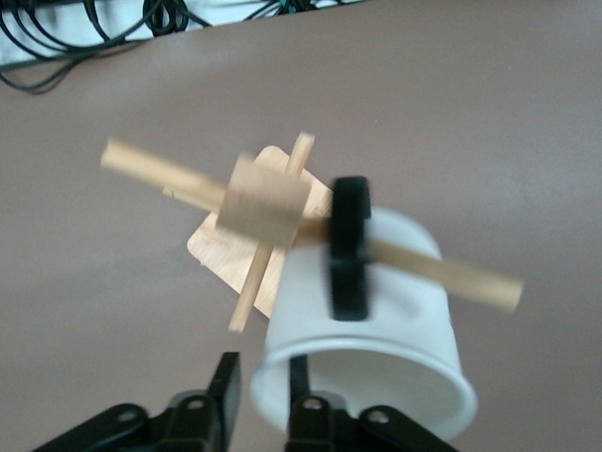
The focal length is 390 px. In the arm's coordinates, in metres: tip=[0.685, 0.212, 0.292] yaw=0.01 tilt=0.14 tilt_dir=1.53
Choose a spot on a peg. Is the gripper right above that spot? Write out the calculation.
Peg: at (454, 277)
Where the gripper would land: (264, 381)
Offset right in the image: about 0.071 m
Offset up in the image: about 0.047 m
Image right, in the arm's axes = (cos(yaw), sin(yaw)) = (cos(0.01), sin(0.01)) = (1.000, 0.010)
Image up, in the arm's axes = (-sin(yaw), cos(yaw)) = (-0.010, 1.000)
Move = offset right * image right + offset up * image up = 0.071 * (1.000, 0.010) + 0.047 * (-0.010, 1.000) = (0.071, 0.048) m
Goal = tip + move = (0.685, 0.212) + (0.071, 0.048) = (0.756, 0.260) m
Length of the move = sqrt(0.071^2 + 0.048^2) = 0.086 m
Lined up (within 0.02 m)? 0.086 >= 0.02, so no
